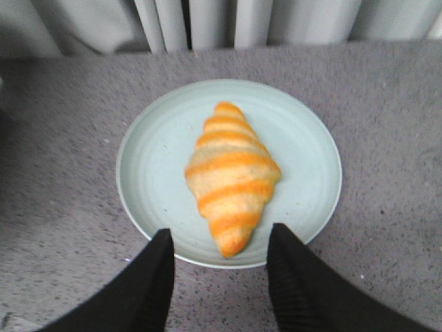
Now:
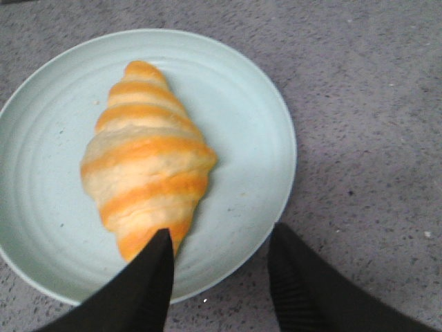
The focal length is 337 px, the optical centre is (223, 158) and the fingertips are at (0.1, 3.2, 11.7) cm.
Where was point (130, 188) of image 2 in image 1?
[224, 186]
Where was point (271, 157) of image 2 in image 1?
[321, 179]
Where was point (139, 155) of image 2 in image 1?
[233, 164]
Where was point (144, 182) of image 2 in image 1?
[235, 182]
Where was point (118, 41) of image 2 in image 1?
[209, 86]
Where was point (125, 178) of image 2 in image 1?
[221, 178]
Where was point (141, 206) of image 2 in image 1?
[231, 199]
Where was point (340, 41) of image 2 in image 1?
[376, 100]
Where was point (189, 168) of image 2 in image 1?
[264, 177]
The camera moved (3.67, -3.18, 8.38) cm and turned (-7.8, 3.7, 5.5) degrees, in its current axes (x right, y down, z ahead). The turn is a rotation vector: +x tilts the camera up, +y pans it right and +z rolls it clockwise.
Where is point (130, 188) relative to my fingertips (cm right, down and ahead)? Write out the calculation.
Match in image 1: (224, 186)
Lens distortion: small
Without the rotation = (224, 186) rotated by (7.8, -3.7, -5.5) degrees = (203, 141)
Disparity in x = 203 - 130 = 73 px
Pixels from centre = 203 - 223 = -20 px
Depth = (focal length * move right - pixels from centre * move ahead) / disparity = (337 * 3.67 - (-20) * 8.38) / 73 = (1236.79 - (-167.6)) / 73 = 1404.39 / 73 = 19.2 cm
Right of the camera = (x - centre x) * depth / focal length = (130 - 223) * 19.2 / 337 = -5.3 cm
Down from the camera = (y - centre y) * depth / focal length = (188 - 158) * 19.2 / 337 = 1.7 cm
Offset = (right, down, depth) - fingertips = (-5.3, 1.7, 19.2) - (0.1, 3.2, 11.7) = (-5.4, -1.5, 7.5) cm
Between the fingers? no
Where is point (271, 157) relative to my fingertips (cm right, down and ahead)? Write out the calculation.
Match in image 1: (321, 179)
Lens distortion: small
Without the rotation = (321, 179) rotated by (7.8, -3.7, -5.5) degrees = (297, 125)
Disparity in y = 125 - 157 = -32 px
Pixels from centre = 125 - 158 = -33 px
Depth = (focal length * move down - pixels from centre * move ahead) / disparity = (337 * (-3.18) - (-33) * 8.38) / (-32) = (-1071.66 - (-276.54)) / (-32) = -795.12 / (-32) = 24.8 cm
Right of the camera = (x - centre x) * depth / focal length = (271 - 223) * 24.8 / 337 = 3.5 cm
Down from the camera = (y - centre y) * depth / focal length = (157 - 158) * 24.8 / 337 = -0.1 cm
Offset = (right, down, depth) - fingertips = (3.5, -0.1, 24.8) - (0.1, 3.2, 11.7) = (3.4, -3.3, 13.1) cm
Between the fingers? no
